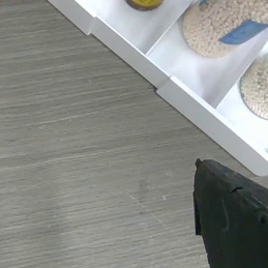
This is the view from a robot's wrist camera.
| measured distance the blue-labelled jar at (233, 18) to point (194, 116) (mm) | 97 |
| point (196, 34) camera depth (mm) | 429 |
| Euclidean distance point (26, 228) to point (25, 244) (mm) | 14 |
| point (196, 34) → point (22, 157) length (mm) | 199 |
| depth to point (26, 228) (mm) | 381 |
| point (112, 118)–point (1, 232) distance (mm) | 144 |
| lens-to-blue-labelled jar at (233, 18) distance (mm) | 383 |
